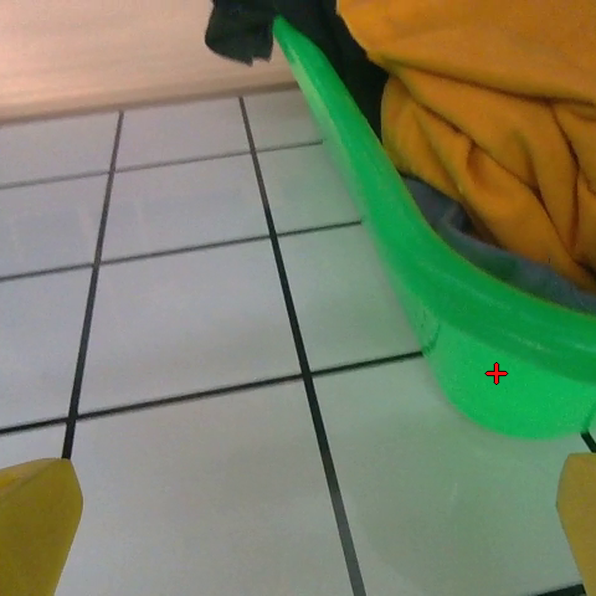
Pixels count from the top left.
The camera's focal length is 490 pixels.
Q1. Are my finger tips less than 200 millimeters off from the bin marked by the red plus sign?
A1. yes

